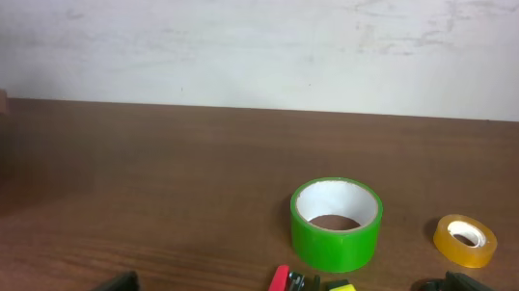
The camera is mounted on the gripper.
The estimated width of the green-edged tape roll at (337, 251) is 8 cm.
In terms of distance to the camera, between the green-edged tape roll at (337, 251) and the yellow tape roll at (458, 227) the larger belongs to the yellow tape roll.
